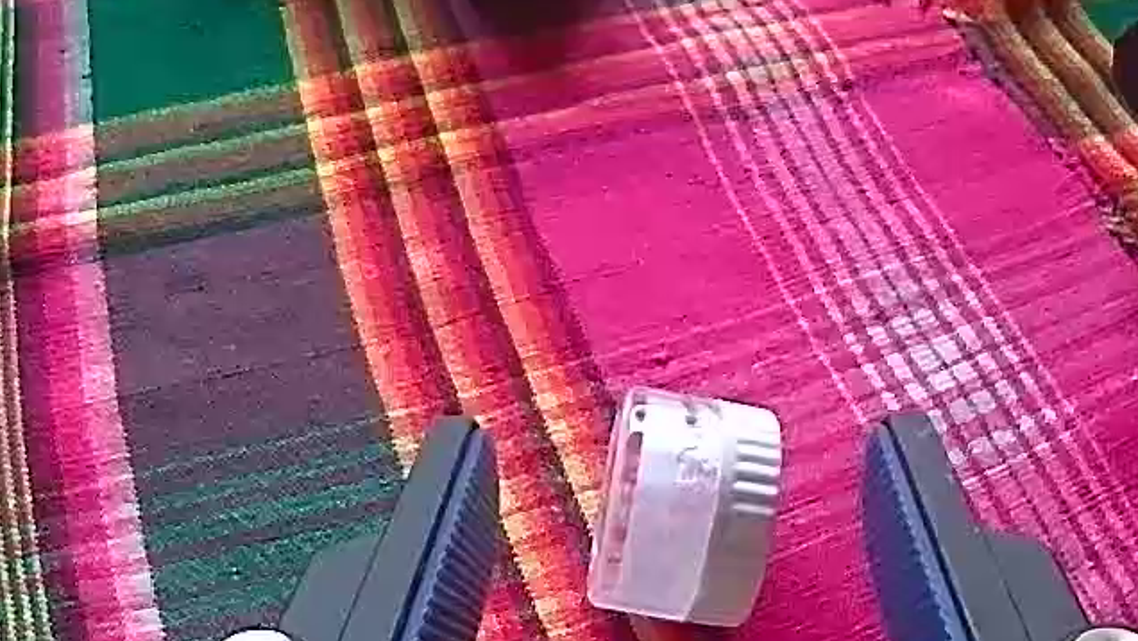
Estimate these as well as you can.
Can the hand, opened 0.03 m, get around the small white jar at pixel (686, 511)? yes
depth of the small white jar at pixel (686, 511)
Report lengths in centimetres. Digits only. 11.6
